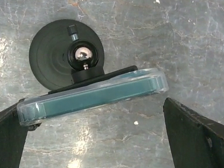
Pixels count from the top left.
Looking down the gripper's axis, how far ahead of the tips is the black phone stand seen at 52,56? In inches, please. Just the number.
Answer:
6.3
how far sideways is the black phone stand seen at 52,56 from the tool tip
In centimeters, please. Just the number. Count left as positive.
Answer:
6.7
